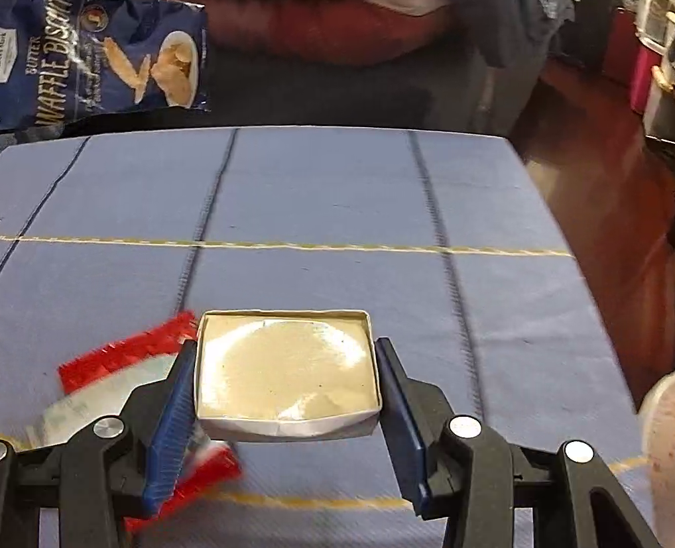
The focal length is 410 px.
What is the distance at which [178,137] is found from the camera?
13.87 inches

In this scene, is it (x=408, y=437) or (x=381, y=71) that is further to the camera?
(x=381, y=71)

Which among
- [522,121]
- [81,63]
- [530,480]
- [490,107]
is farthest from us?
[522,121]

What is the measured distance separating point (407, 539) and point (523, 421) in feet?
0.28

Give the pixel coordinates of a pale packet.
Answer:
[79, 416]

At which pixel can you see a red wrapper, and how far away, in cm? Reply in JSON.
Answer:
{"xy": [132, 355], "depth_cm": 19.8}

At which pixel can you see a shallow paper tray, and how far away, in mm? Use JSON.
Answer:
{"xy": [288, 374], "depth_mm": 108}

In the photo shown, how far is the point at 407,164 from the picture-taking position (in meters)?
0.33

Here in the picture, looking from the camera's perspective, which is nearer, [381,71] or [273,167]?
[273,167]

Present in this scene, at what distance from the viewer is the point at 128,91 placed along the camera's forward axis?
0.420 ft

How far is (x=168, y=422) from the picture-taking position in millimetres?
76

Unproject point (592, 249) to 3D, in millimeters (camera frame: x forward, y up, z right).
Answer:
(1016, 56, 749)

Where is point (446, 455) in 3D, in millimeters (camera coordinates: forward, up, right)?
(75, -37, 23)

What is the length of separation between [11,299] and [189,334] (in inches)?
5.85

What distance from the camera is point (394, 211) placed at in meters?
0.29

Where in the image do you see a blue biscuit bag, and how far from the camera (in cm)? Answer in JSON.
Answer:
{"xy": [57, 58], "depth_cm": 10.3}

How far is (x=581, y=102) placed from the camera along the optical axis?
65.17 inches

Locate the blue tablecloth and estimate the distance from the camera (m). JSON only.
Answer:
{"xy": [323, 201], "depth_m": 0.296}

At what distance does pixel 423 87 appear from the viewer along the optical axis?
0.43 m

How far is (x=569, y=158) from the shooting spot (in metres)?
1.31

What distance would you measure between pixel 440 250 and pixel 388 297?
5.6 cm

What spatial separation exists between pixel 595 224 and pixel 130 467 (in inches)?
52.79
